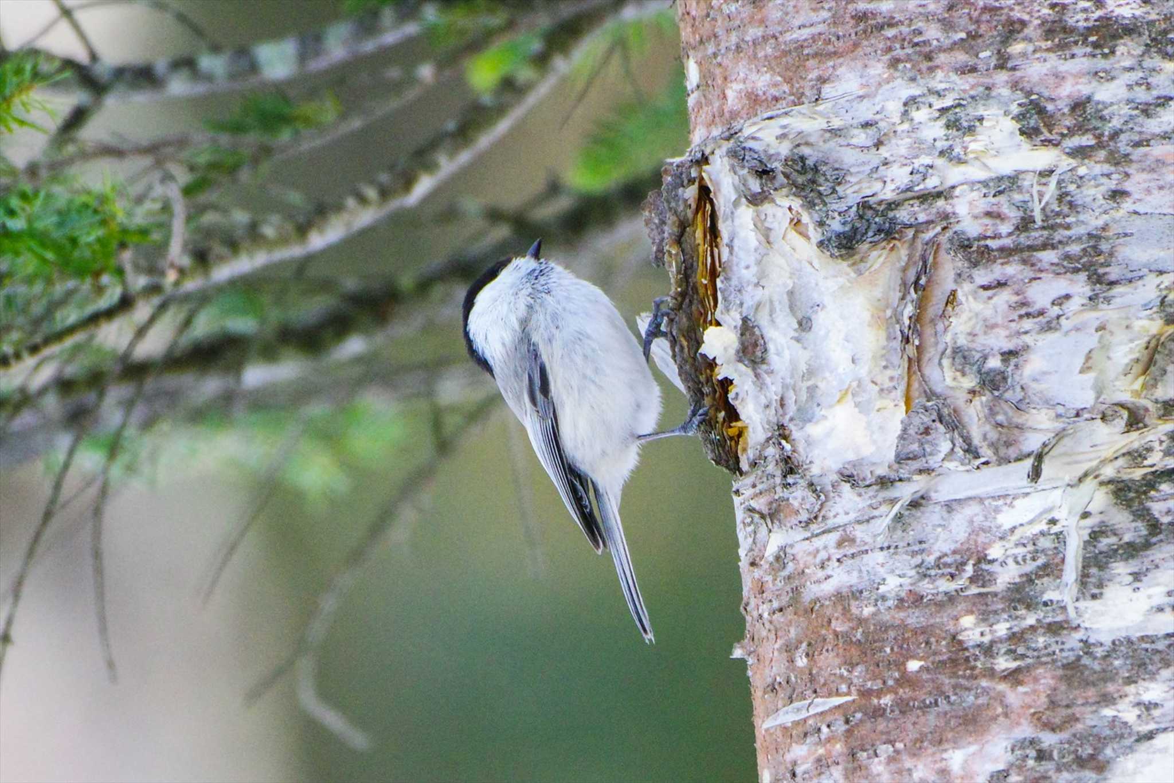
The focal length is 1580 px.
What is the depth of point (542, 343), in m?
0.427
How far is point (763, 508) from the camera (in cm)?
27.6
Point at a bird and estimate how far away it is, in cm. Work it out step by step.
Position in the image: (571, 391)
Endpoints: (515, 257), (652, 641)
Span in the image = sqrt((652 - 515)**2 + (641 - 257)**2) = 408 px
Real span ~ 11.0 cm
Depth = focal length * real span / span in the image = 1580 * 11.0 / 408 = 42.6 cm
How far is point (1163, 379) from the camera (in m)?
0.253
